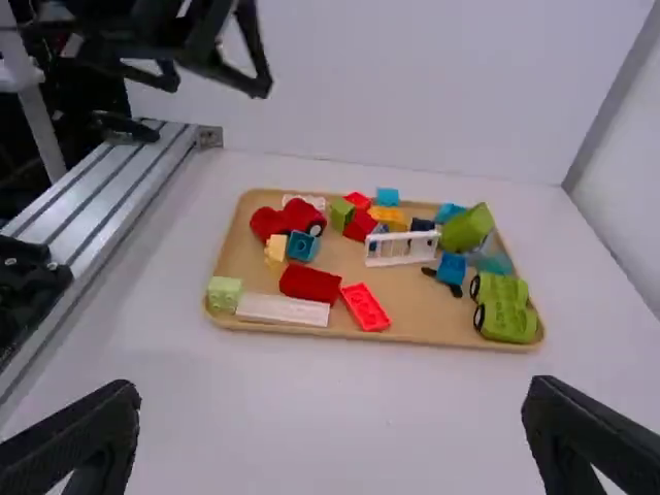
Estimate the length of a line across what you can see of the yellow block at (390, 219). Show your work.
True size ≈ 4.5 cm
Opposite edges: (374, 219), (405, 219)
Size in pixels = 405 − 374 = 31 px
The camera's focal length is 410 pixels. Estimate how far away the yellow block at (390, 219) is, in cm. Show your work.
Distance = focal length × true size / size in pixels = 410 × 4.5 / 31 = 59.5 cm
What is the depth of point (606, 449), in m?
0.067
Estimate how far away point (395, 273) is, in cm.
51.0
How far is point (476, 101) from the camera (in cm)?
65.8
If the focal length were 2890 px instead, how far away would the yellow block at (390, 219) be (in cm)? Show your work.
Distance = focal length × true size / size in pixels = 2890 × 4.5 / 31 = 419.5 cm
